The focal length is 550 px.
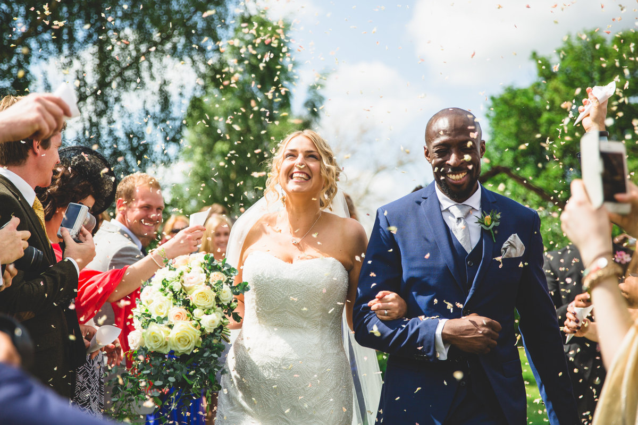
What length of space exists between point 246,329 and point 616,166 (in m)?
3.01

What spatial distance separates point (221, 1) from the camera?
16750 millimetres

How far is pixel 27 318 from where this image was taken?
125 inches

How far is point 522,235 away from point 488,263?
0.32 m

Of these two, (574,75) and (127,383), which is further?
(574,75)

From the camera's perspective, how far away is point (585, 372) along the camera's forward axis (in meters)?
4.60

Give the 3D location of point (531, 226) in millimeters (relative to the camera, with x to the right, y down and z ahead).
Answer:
(1297, 86, 3346)

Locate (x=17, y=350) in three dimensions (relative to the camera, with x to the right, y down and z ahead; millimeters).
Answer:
(-717, 328, 1305)

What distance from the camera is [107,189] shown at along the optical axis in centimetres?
444

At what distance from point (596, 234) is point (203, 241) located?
5111 millimetres

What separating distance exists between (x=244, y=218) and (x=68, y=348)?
1.78m

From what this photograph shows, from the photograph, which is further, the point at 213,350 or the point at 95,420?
the point at 213,350

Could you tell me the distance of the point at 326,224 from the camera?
443 cm

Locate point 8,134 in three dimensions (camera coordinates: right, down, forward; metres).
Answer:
(-1.29, -0.33, 2.28)

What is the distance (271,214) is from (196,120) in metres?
14.5

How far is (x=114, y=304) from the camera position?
465 centimetres

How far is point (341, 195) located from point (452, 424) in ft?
7.91

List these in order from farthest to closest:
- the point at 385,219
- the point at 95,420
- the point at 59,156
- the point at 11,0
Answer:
the point at 11,0 > the point at 59,156 > the point at 385,219 > the point at 95,420

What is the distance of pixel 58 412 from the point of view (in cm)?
109

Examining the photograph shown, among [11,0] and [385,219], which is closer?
[385,219]

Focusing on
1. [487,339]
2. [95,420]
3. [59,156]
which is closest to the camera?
[95,420]

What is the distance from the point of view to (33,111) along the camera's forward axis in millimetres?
2320

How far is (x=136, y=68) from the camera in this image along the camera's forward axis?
1484 centimetres
